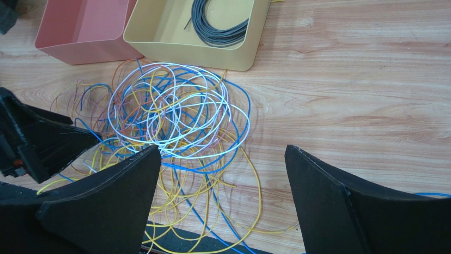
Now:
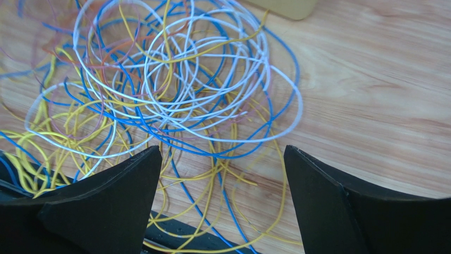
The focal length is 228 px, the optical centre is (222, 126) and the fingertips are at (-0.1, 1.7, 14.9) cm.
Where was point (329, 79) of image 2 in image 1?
[277, 104]
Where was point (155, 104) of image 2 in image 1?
[153, 142]
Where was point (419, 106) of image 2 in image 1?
[348, 107]
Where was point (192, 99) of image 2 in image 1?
[179, 135]
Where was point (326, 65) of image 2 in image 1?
[273, 95]
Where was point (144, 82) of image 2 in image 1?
[147, 130]
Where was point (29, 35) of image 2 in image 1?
[87, 121]
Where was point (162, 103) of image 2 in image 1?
[159, 141]
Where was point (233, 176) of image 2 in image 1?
[221, 188]
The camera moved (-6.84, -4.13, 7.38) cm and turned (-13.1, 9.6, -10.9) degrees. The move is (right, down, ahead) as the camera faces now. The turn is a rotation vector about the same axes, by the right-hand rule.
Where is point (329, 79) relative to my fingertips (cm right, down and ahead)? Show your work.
Same point in image 1: (277, 104)
Lens distortion: small
Without the rotation = (277, 104) rotated by (13.1, -9.6, 10.9) degrees = (248, 58)
Disparity in x = 248 - 329 = -81 px
Pixels from centre = 248 - 222 = 26 px
Depth = (focal length * move right - pixels from centre * move ahead) / disparity = (228 * (-6.84) - 26 * 7.38) / (-81) = (-1559.52 - 191.88) / (-81) = -1751.4 / (-81) = 21.6 cm
Right of the camera = (x - centre x) * depth / focal length = (329 - 222) * 21.6 / 228 = 10.1 cm
Down from the camera = (y - centre y) * depth / focal length = (79 - 126) * 21.6 / 228 = -4.5 cm
From the fingertips = (right, down, depth) - fingertips = (10.1, -4.5, 21.6) - (-0.1, 1.7, 14.9) = (10.2, -6.2, 6.7) cm
Between the fingers? no
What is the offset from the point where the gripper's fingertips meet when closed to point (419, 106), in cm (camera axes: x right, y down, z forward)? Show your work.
Same point in image 1: (348, 107)
Lens distortion: small
Without the rotation = (348, 107) rotated by (13.1, -9.6, 10.9) degrees = (311, 76)
Disparity in x = 311 - 419 = -108 px
Pixels from centre = 311 - 222 = 89 px
Depth = (focal length * move right - pixels from centre * move ahead) / disparity = (228 * (-6.84) - 89 * 7.38) / (-108) = (-1559.52 - 656.82) / (-108) = -2216.34 / (-108) = 20.5 cm
Right of the camera ≈ 18.0 cm
Down from the camera ≈ -1.9 cm
From the fingertips = (right, down, depth) - fingertips = (18.0, -1.9, 20.5) - (-0.1, 1.7, 14.9) = (18.1, -3.6, 5.6) cm
Between the fingers? no
